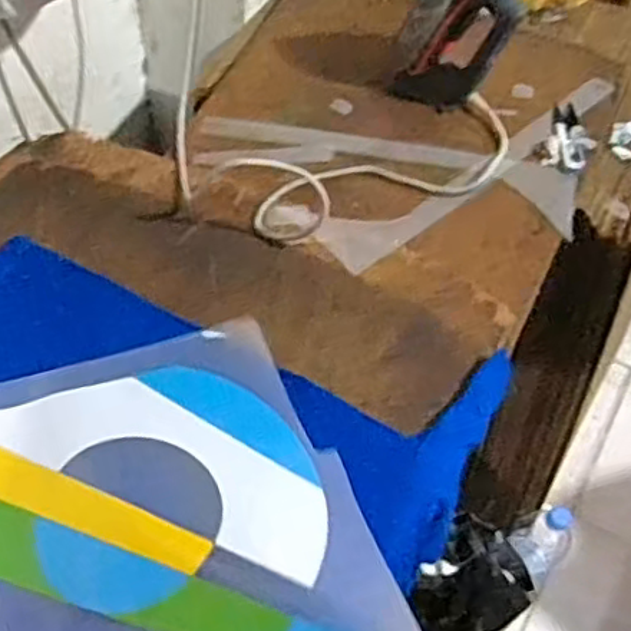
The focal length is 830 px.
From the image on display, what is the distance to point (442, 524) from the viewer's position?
774mm

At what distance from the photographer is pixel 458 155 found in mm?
1039

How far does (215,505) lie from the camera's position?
2.197 ft

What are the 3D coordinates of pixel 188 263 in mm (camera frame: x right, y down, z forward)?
(-141, -54, 904)

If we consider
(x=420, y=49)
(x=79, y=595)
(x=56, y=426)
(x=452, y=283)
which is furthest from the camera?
(x=420, y=49)

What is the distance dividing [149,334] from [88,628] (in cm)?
29.8

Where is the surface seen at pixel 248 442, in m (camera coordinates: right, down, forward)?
(-0.063, 0.118, 0.749)

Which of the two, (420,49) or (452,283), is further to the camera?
(420,49)

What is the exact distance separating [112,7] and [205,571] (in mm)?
878

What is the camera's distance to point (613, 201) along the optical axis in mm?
1003

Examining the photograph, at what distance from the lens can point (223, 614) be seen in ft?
2.01

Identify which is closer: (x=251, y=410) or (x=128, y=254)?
(x=251, y=410)

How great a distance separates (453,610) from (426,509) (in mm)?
379

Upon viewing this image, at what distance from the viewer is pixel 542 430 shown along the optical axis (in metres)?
1.32

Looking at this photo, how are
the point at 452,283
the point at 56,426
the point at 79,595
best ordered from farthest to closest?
the point at 452,283 > the point at 56,426 > the point at 79,595

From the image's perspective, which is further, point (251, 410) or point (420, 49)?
point (420, 49)

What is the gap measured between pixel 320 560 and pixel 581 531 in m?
1.07

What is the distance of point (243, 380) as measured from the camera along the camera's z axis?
77.3 centimetres

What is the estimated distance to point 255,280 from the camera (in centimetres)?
88.9

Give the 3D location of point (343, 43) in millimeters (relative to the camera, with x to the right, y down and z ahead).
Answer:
(27, -321, 1055)

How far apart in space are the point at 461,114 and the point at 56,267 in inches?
20.47

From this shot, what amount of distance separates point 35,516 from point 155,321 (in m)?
0.23

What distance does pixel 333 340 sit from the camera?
0.85 metres
